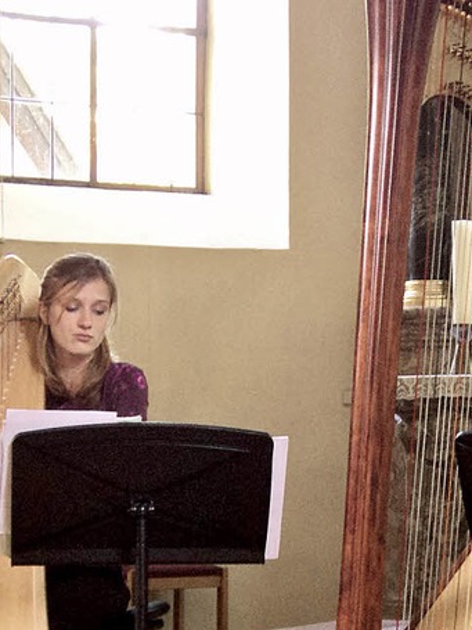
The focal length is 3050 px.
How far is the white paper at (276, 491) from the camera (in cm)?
547.7
